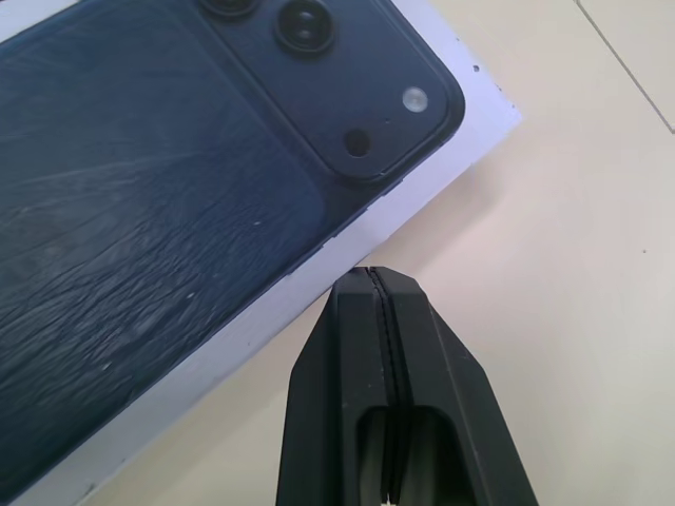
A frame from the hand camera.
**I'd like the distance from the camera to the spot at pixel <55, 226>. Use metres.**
~0.086 m.

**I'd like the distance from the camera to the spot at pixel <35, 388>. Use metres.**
~0.079 m.

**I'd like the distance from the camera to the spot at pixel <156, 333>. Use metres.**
~0.085 m.

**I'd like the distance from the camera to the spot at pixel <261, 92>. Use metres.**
~0.100 m.

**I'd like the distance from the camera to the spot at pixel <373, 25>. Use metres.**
~0.105 m.

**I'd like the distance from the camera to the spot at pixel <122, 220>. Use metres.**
~0.089 m.

